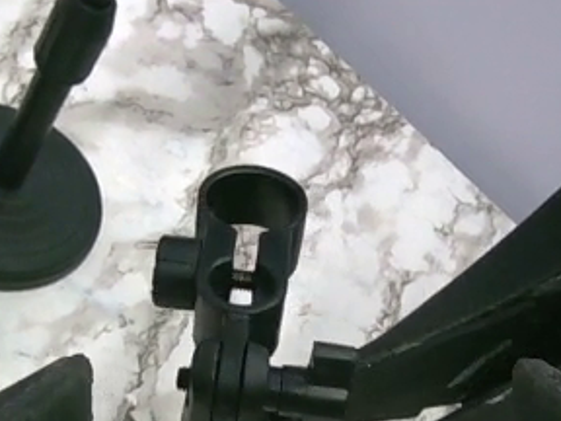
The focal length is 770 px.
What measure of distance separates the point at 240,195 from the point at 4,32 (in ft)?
1.127

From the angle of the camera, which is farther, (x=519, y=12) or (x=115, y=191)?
(x=519, y=12)

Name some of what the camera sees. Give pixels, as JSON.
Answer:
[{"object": "empty clip", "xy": [248, 223]}]

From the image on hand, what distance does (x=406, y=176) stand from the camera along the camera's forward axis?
630 mm

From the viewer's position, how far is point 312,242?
1.743 feet

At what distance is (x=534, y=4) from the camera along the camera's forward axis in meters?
0.609

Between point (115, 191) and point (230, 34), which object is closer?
point (115, 191)

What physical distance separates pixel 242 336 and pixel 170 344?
10.76 inches

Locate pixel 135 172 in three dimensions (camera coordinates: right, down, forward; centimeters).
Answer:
(-8.8, -2.2, 48.0)

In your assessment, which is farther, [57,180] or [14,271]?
[57,180]

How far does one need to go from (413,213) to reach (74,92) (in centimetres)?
27.3

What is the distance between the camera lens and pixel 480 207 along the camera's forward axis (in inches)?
26.15

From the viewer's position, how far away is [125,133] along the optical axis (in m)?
0.493

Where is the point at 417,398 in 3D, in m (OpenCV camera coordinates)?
(0.039, 0.053, 0.208)

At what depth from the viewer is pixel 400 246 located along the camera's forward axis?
0.578m

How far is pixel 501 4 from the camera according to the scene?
62.0cm

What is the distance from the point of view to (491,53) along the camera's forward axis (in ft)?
2.113

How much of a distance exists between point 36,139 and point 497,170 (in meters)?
0.449
